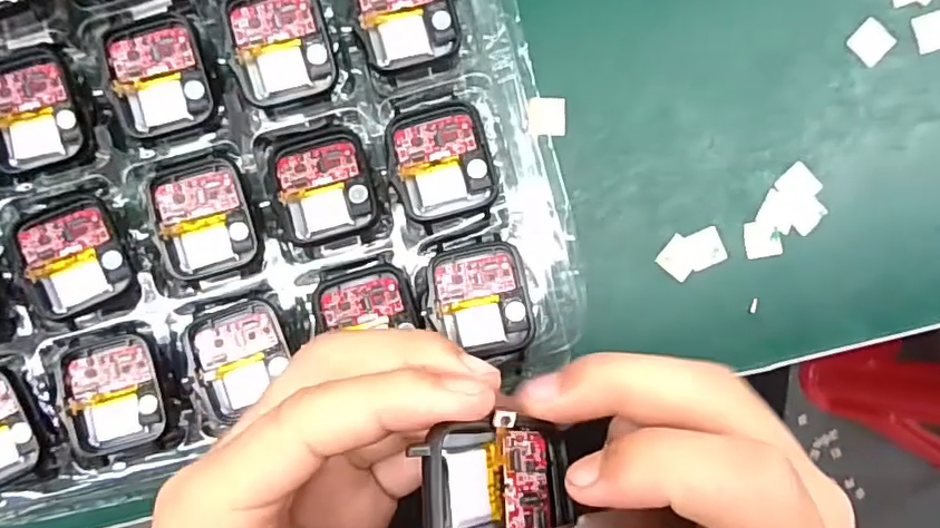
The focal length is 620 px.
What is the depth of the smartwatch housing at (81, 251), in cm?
23.7
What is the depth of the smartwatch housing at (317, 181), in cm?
24.0
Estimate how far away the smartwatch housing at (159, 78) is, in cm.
23.9
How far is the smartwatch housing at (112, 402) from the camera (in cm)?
24.0
